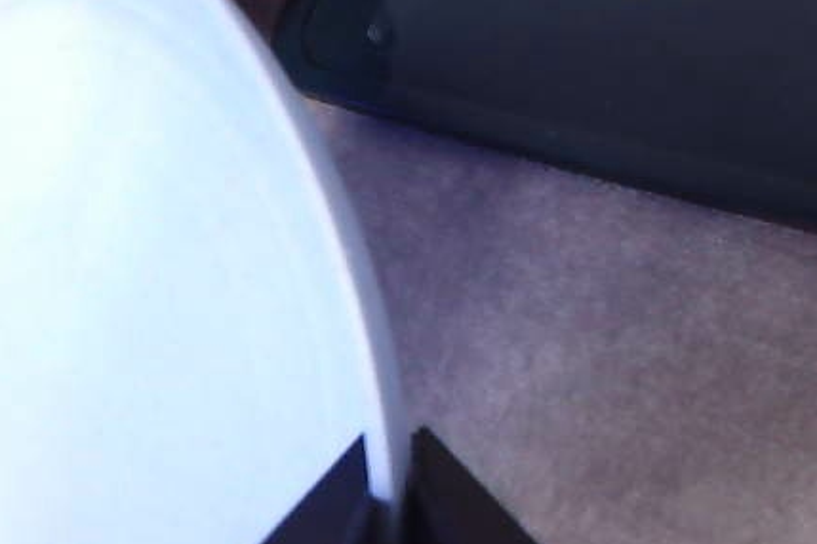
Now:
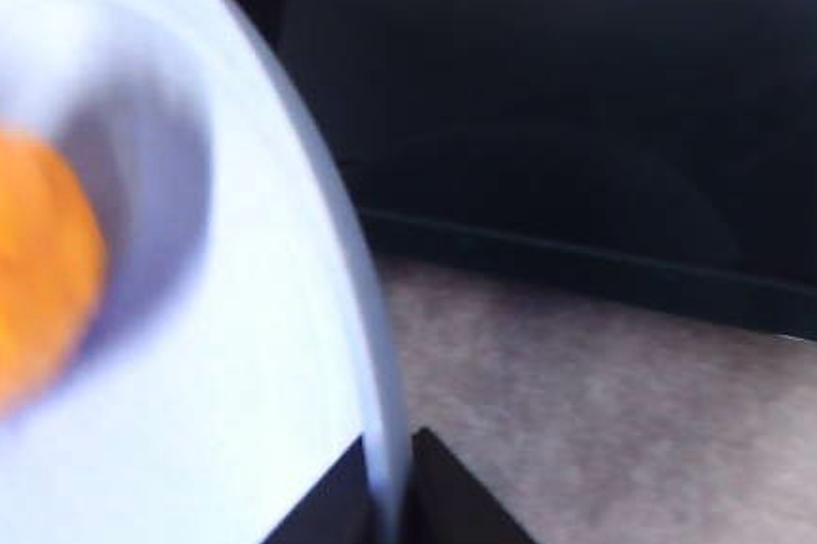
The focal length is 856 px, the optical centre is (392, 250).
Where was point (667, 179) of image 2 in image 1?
[708, 111]
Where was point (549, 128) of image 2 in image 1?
[627, 67]
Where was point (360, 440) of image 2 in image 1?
on the gripper
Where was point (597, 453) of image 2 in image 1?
[620, 294]
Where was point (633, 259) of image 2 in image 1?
[674, 160]
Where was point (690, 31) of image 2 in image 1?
[742, 16]
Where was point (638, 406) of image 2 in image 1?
[658, 263]
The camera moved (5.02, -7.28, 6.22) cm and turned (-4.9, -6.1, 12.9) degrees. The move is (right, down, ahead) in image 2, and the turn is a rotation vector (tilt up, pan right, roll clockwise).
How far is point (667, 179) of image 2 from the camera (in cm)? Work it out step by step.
Same point in image 1: (708, 111)
Lens distortion: small
Without the rotation = (708, 111) rotated by (4.9, 6.1, -12.9) degrees = (773, -56)
Disparity in y = -56 − 179 = -235 px
Pixels from centre = -56 − 250 = -306 px
Depth = (focal length × move down − pixels from centre × move ahead) / disparity = (856 × (-7.28) − (-306) × 6.22) / (-235) = (-6231.68 − (-1903.32)) / (-235) = -4328.36 / (-235) = 18.4 cm
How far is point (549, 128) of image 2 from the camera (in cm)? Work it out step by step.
Same point in image 1: (627, 67)
Lens distortion: small
Without the rotation = (627, 67) rotated by (4.9, 6.1, -12.9) degrees = (676, -80)
Disparity in y = -80 − 128 = -208 px
Pixels from centre = -80 − 250 = -330 px
Depth = (focal length × move down − pixels from centre × move ahead) / disparity = (856 × (-7.28) − (-330) × 6.22) / (-208) = (-6231.68 − (-2052.6)) / (-208) = -4179.08 / (-208) = 20.1 cm
